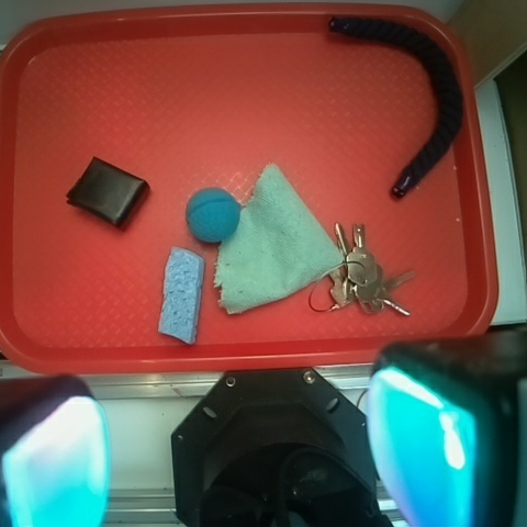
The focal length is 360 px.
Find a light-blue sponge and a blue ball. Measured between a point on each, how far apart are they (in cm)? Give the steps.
Light-blue sponge: pixel (180, 293), depth ≈ 26.9 cm
Blue ball: pixel (212, 213), depth ≈ 25.3 cm
Offset across the image ≈ 6.2 cm
Depth offset = 26.9 - 25.3 = 1.6 cm
Distance = sqrt(offset across the image^2 + depth offset^2) = sqrt(6.2^2 + 1.6^2) = 6.4 cm
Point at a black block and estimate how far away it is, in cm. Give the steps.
Position in the image: (107, 190)
Opposite edges: (79, 177), (136, 206)
Size in pixels = sqrt((136 - 79)^2 + (206 - 177)^2) = 64 px
Actual size ≈ 4.9 cm
Distance from the camera = focal length * actual size / size in pixels = 360 * 4.9 / 64 = 27.6 cm
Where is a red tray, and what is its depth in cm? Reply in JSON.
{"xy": [63, 110], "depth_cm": 29.4}
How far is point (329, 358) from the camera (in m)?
0.275
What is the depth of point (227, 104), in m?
0.299
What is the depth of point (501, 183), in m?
0.307
